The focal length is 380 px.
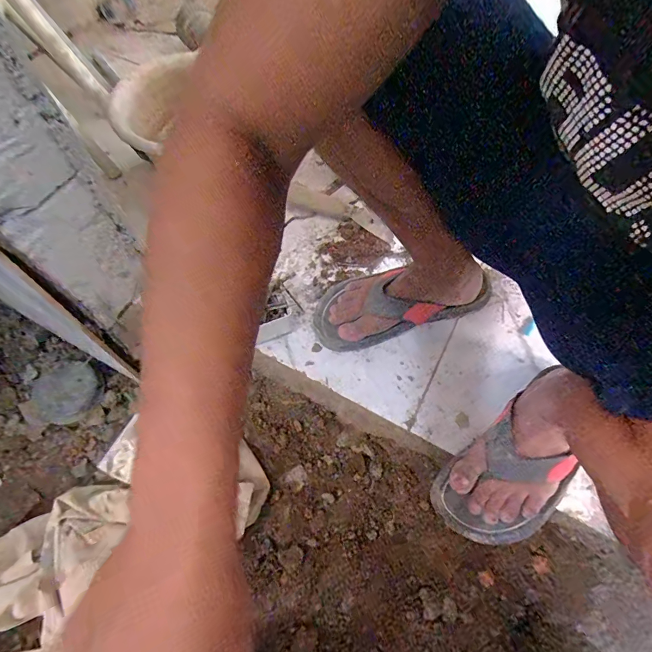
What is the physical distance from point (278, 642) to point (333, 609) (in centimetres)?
8.9

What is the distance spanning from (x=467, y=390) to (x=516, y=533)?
183 mm

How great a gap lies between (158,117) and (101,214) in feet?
1.315

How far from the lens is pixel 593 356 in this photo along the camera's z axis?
362 millimetres

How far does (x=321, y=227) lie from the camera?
70.0 centimetres

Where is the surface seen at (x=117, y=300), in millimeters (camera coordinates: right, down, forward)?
(-285, -35, 525)

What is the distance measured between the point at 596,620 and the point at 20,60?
0.817 m

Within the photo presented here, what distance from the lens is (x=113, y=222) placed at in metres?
0.456

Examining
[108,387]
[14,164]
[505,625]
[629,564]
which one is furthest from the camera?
[108,387]

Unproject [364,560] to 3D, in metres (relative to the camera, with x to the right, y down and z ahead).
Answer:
(0.062, 0.374, 0.617)

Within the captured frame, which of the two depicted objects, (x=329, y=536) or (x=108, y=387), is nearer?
(x=329, y=536)

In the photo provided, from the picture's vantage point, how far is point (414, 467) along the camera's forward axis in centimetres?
62.5

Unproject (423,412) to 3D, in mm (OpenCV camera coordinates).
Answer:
(139, 122, 542)

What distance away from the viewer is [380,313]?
552 millimetres

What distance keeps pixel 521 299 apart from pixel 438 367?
0.624 feet

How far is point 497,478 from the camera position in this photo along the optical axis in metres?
0.467

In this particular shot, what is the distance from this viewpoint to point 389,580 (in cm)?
60.4

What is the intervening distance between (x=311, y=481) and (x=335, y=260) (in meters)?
0.378

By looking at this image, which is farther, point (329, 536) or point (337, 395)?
point (329, 536)

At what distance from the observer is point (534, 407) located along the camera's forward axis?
18.48 inches

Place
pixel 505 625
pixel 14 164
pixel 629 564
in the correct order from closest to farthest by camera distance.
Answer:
pixel 14 164
pixel 629 564
pixel 505 625

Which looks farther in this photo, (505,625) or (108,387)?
(108,387)

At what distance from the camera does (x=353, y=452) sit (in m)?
0.657
